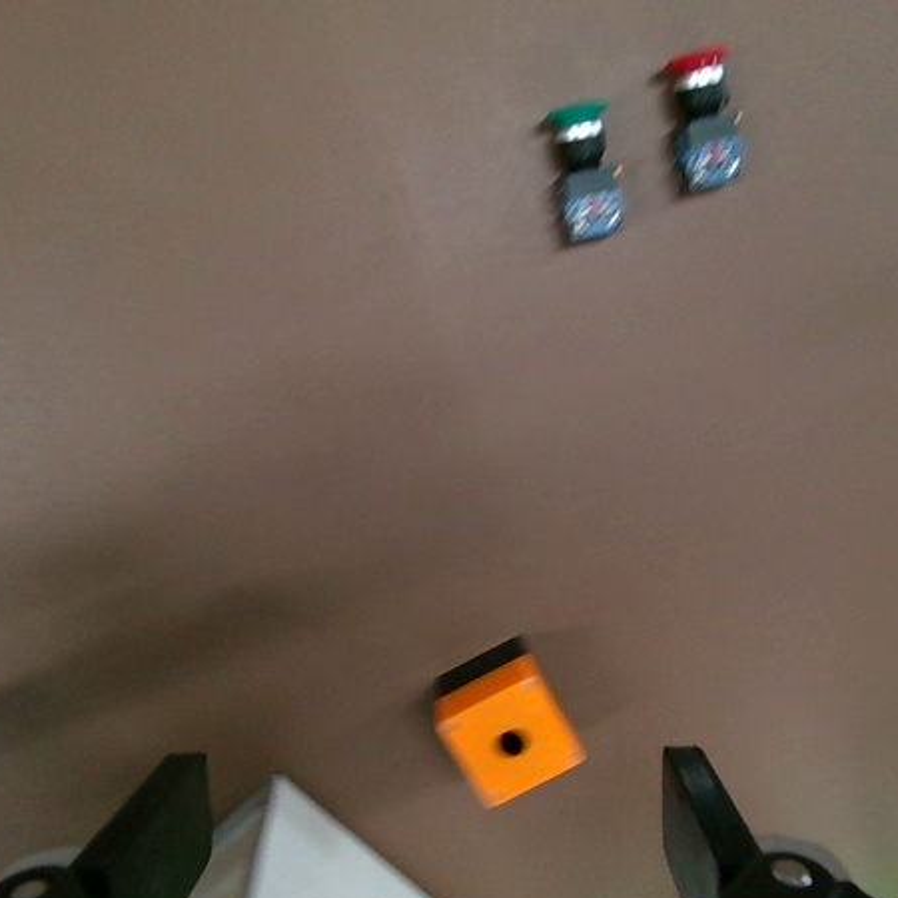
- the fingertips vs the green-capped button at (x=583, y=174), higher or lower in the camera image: Lower
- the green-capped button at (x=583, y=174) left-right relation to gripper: Right
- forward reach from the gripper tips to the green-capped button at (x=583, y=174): 0.334 metres
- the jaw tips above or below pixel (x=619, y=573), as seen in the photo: Below
